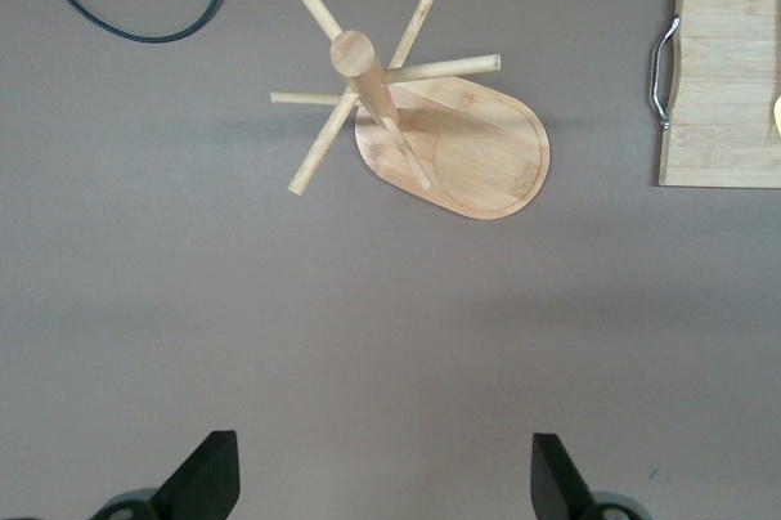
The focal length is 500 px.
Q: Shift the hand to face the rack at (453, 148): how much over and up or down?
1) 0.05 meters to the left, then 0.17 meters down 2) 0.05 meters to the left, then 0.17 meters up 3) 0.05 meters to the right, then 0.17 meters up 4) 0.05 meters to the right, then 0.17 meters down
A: 3) 0.05 meters to the right, then 0.17 meters up
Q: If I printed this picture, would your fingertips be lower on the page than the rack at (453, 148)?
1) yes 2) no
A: 1) yes
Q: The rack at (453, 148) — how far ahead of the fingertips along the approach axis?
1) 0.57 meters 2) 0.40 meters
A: 2) 0.40 meters
